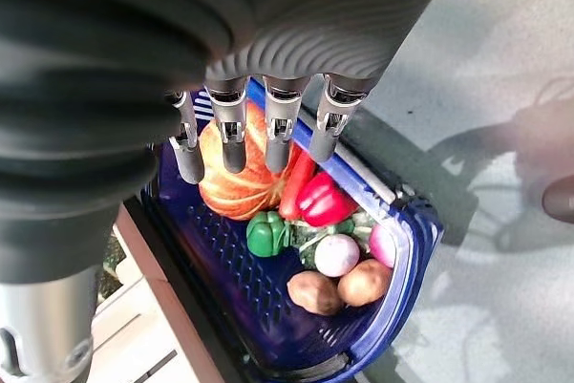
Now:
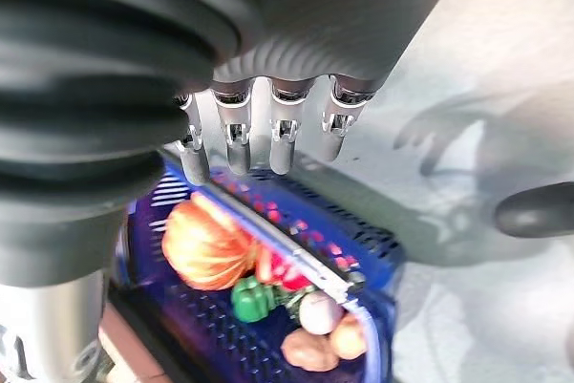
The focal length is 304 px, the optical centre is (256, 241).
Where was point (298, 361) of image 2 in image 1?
[301, 300]
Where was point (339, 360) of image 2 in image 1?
[343, 306]
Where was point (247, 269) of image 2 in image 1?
[269, 204]
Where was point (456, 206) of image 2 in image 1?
[502, 179]
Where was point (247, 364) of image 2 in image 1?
[250, 292]
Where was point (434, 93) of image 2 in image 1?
[512, 49]
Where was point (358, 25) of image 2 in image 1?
on the gripper
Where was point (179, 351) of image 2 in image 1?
[186, 264]
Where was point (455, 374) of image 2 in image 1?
[450, 352]
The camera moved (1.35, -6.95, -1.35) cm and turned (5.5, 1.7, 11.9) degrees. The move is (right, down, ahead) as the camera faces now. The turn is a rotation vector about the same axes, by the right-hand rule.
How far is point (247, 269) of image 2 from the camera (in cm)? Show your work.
In image 1: (269, 204)
Lens distortion: small
Corrected for the turn = (269, 204) rotated by (-5.5, -1.7, -11.9) degrees = (255, 232)
Disparity in y = 232 - 269 = -37 px
Pixels from centre = 232 - 241 = -9 px
Depth = (focal length · move down - pixels from centre · move ahead) / disparity = (304 · (-6.95) - (-9) · (-1.35)) / (-37) = (-2112.8 - 12.15) / (-37) = -2124.95 / (-37) = 57.4 cm
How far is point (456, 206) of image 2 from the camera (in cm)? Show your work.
In image 1: (502, 179)
Lens distortion: small
Corrected for the turn = (502, 179) rotated by (-5.5, -1.7, -11.9) degrees = (468, 164)
Disparity in y = 164 - 206 = -42 px
Pixels from centre = 164 - 241 = -77 px
Depth = (focal length · move down - pixels from centre · move ahead) / disparity = (304 · (-6.95) - (-77) · (-1.35)) / (-42) = (-2112.8 - 103.95) / (-42) = -2216.75 / (-42) = 52.8 cm
